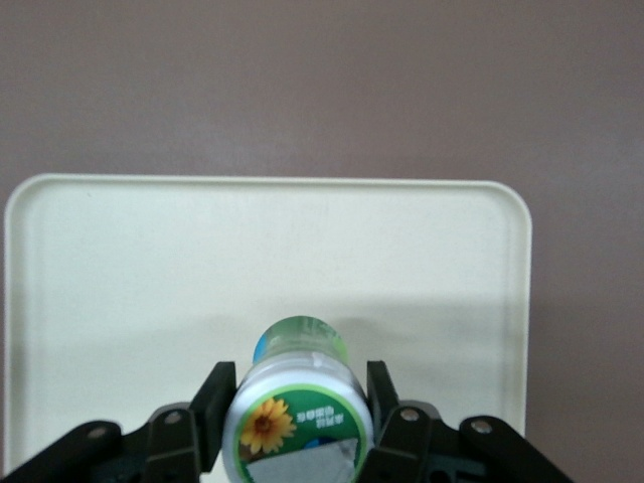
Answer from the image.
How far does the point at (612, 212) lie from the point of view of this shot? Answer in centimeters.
29.3 centimeters
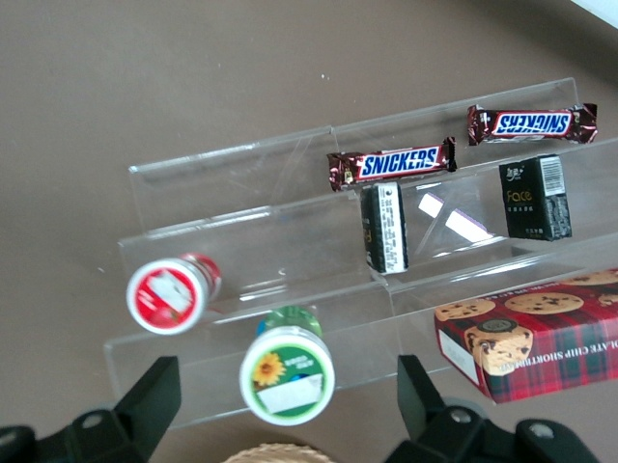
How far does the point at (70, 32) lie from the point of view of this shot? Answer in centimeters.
42.5 centimeters
